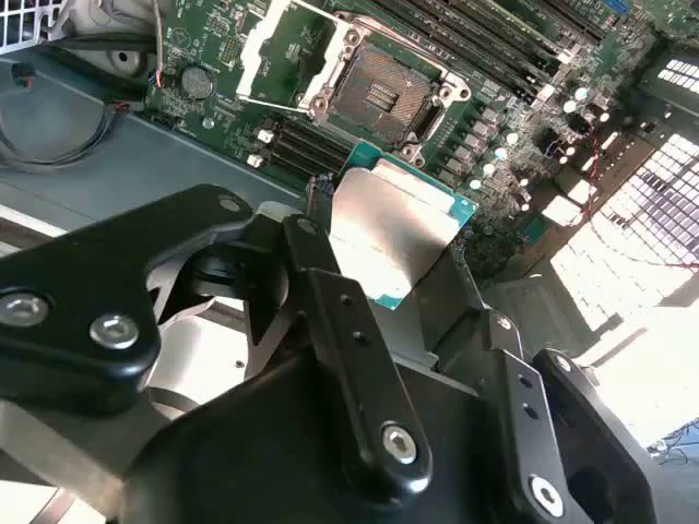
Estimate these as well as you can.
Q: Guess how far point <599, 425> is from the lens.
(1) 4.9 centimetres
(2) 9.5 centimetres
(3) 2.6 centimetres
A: 2
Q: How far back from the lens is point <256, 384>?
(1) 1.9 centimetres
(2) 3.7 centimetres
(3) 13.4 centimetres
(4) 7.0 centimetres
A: 4
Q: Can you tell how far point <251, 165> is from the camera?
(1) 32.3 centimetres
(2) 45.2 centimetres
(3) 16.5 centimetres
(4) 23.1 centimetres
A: 1
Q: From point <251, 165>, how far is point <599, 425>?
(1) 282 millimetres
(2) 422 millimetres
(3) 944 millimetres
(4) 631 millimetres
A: 1
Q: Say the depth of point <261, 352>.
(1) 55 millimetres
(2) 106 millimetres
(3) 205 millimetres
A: 2
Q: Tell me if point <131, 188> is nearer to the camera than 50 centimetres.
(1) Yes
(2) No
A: 1
